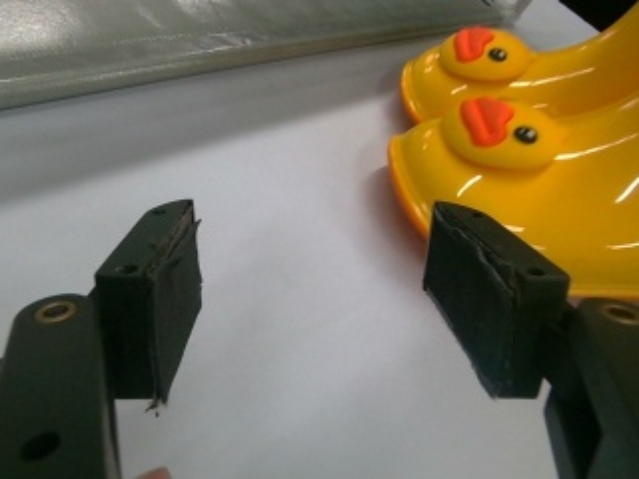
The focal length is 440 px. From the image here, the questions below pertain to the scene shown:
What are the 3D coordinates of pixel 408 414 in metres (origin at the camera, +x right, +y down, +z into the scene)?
(0.032, 0.063, 0.159)

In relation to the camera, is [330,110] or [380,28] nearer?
[330,110]

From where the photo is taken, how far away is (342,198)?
20.7 centimetres

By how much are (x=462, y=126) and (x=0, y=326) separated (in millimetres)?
196

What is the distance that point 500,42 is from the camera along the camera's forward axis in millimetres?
250

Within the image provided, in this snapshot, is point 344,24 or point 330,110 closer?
point 330,110

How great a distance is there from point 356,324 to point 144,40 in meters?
0.172

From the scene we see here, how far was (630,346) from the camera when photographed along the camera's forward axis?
2.64 inches

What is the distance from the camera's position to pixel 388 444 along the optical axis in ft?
0.492

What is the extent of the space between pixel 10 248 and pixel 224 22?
17.7 centimetres

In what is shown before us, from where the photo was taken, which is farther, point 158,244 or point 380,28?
point 380,28

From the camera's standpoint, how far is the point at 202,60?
0.709 ft

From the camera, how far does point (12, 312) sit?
4.91 inches

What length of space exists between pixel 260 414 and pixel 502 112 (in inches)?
6.59

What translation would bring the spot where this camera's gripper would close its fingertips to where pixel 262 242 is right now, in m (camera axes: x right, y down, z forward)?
(-0.020, 0.006, 0.068)

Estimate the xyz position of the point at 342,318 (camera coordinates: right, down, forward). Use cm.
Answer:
(0.9, 3.1, 17.1)

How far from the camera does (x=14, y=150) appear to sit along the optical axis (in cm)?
15.4

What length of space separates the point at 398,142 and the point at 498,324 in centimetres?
14.1

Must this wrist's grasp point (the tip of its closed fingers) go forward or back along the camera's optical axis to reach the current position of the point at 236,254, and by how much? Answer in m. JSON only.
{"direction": "forward", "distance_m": 0.060}

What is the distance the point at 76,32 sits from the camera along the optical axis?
198mm

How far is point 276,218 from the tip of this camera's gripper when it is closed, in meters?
0.079

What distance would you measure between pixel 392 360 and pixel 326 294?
0.117 feet

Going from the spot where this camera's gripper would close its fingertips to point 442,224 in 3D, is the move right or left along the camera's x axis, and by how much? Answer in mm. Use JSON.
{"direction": "right", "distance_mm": 32}

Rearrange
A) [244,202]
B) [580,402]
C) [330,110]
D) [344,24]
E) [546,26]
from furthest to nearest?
1. [546,26]
2. [344,24]
3. [330,110]
4. [244,202]
5. [580,402]

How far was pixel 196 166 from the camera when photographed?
184 millimetres

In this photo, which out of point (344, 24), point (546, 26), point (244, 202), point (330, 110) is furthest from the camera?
point (546, 26)

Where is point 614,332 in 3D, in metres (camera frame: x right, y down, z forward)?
(0.045, 0.014, 0.070)
